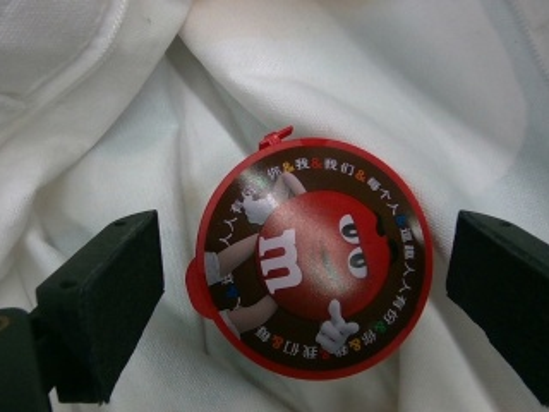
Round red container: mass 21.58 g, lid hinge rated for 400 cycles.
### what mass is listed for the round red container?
Its listed mass is 21.58 g.

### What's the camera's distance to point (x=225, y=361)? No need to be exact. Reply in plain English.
Estimated at 134 mm.

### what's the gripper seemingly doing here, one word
grasping

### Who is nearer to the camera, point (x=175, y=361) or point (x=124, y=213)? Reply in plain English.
point (x=175, y=361)

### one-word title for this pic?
M&M's

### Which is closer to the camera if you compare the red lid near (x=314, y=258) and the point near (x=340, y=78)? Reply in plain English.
The nearer one is the red lid.

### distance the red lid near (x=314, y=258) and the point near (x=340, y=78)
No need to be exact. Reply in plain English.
I get 81 mm.

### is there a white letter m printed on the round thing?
yes, there is

